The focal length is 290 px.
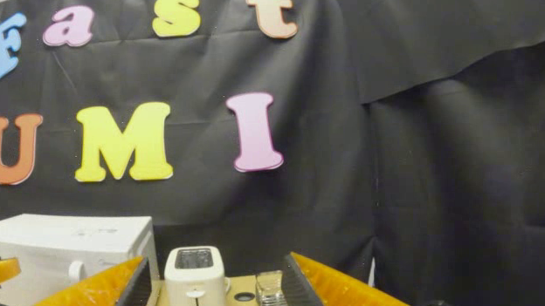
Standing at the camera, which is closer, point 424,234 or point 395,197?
point 424,234

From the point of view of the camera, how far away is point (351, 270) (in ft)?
3.058

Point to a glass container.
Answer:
[269, 292]

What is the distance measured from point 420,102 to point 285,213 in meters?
0.594

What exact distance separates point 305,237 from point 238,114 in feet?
1.737

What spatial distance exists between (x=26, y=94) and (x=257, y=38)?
92.3 centimetres

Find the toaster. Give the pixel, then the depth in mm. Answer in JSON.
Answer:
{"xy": [195, 275], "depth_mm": 481}

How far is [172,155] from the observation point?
0.874m

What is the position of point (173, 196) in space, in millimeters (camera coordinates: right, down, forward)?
(-315, 163, 852)

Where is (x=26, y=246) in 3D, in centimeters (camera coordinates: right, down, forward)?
(-44.8, 21.1, 34.6)

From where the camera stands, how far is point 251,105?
94.4cm

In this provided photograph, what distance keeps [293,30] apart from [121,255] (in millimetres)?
1027

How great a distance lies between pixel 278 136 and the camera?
0.944 m

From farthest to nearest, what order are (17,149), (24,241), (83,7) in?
(83,7), (17,149), (24,241)

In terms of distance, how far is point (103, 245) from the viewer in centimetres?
40.4

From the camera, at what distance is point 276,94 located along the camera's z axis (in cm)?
95.5

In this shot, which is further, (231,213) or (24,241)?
(231,213)

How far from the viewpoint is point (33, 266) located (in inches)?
13.70

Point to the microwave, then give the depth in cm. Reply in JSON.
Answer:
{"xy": [64, 248], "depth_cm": 36.9}

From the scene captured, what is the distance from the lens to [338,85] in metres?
0.993
